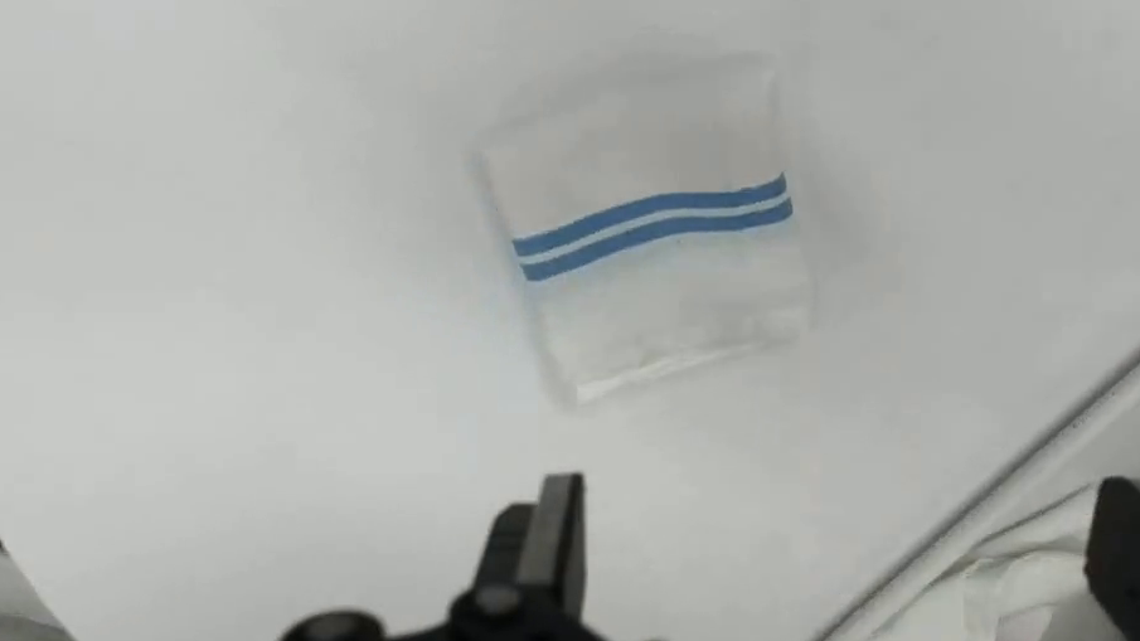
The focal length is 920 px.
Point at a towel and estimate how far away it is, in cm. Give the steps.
Pixel: (639, 174)
Opposite edges: (617, 86), (701, 363)
Apparent size = √((701 − 617)² + (363 − 86)²) = 289 px
Actual size ≈ 17.0 cm
Distance from the camera = focal length × actual size ÷ apparent size = 920 × 17.0 ÷ 289 = 54.1 cm
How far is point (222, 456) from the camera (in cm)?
56.0
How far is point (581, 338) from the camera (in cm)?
54.5
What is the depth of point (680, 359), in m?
0.561
